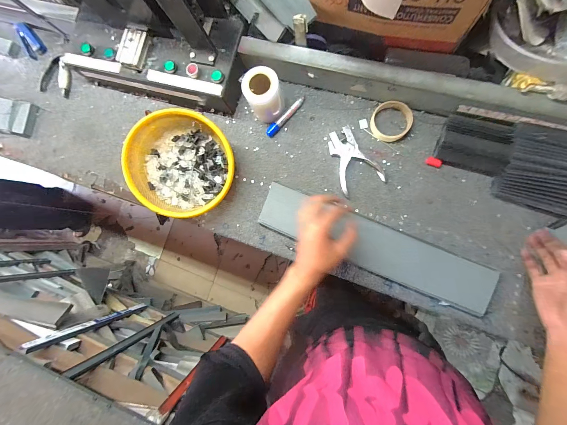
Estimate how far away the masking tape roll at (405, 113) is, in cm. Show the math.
Edge pixels: (369, 121), (413, 121)
Physical size across the line of sight ≈ 9.9 cm
Size in the image = 413 - 369 = 44 px
Focal length ≈ 250 px
Depth = focal length × physical size / size in the image = 250 × 9.9 / 44 = 56.2 cm
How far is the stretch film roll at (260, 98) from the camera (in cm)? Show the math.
Edge pixels: (251, 68), (277, 119)
Physical size across the line of sight ≈ 13.1 cm
Size in the image = √((277 - 251)² + (119 - 68)²) = 57 px
Depth = focal length × physical size / size in the image = 250 × 13.1 / 57 = 57.5 cm
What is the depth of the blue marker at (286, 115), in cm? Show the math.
Edge pixels: (305, 98), (267, 135)
Physical size across the line of sight ≈ 13.0 cm
Size in the image = √((305 - 267)² + (135 - 98)²) = 53 px
Depth = focal length × physical size / size in the image = 250 × 13.0 / 53 = 61.3 cm
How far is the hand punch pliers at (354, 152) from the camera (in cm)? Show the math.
Edge pixels: (329, 133), (385, 181)
Physical size across the line of sight ≈ 17.0 cm
Size in the image = √((385 - 329)² + (181 - 133)²) = 74 px
Depth = focal length × physical size / size in the image = 250 × 17.0 / 74 = 57.4 cm
